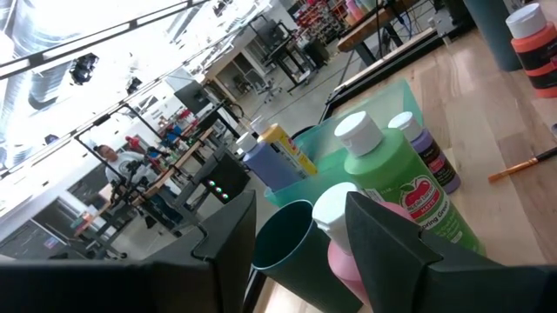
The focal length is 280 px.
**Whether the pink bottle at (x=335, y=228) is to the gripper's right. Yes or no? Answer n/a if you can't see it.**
yes

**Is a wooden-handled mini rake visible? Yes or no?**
no

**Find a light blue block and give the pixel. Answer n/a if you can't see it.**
n/a

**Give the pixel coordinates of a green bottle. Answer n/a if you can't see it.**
(x=396, y=186)

